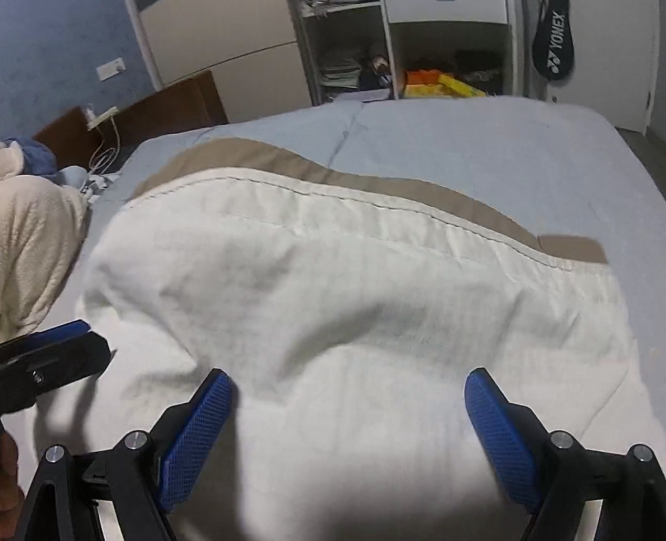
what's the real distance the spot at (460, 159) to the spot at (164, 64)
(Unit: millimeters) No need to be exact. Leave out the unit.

1759

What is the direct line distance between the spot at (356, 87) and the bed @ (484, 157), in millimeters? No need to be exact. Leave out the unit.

1311

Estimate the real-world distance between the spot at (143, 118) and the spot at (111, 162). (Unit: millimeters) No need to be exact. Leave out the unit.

241

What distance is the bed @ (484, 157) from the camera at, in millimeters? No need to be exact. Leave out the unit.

476

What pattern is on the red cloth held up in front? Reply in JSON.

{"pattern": null, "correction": "The cloth in front is white with a brown edge, not red, and it looks plain."}

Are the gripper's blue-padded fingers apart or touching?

Apart

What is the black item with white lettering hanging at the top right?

It looks like a Yonex racket cover or bag.

